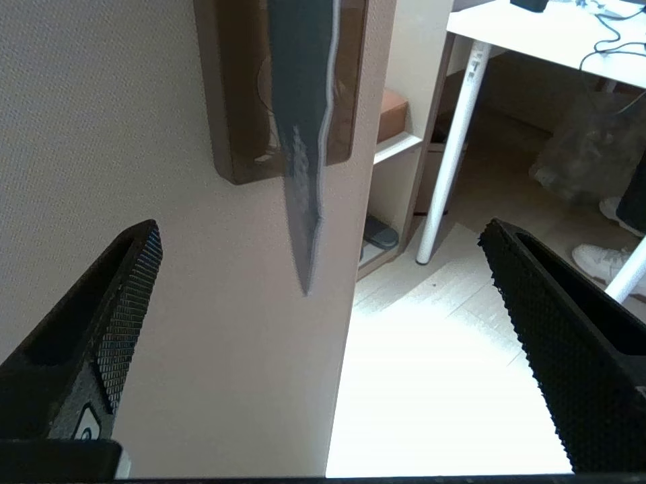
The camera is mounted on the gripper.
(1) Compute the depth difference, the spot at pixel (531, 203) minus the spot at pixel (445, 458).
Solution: About 2.3 ft.
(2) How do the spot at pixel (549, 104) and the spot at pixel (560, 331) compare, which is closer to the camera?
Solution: That would be the spot at pixel (560, 331).
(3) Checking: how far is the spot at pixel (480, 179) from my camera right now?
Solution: Depth: 5.8 ft.
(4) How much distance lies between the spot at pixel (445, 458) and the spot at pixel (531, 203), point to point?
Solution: approx 3.5 ft
